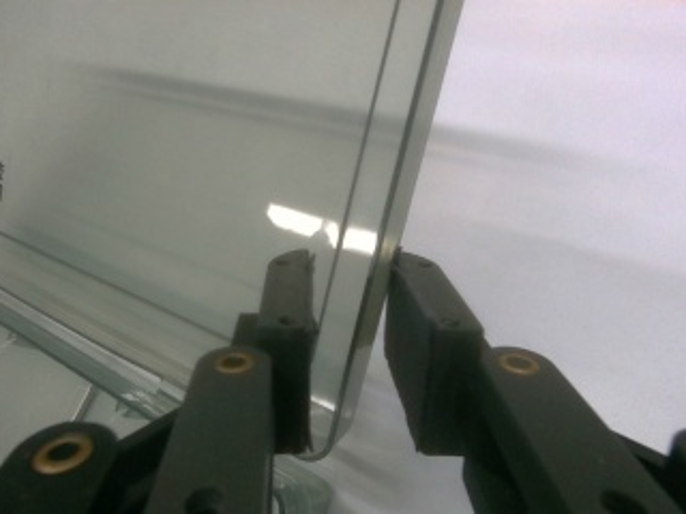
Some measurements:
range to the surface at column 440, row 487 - 13.0 cm
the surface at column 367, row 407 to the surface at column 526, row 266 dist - 6.4 cm
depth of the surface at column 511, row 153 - 16.1 cm
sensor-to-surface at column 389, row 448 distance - 13.6 cm
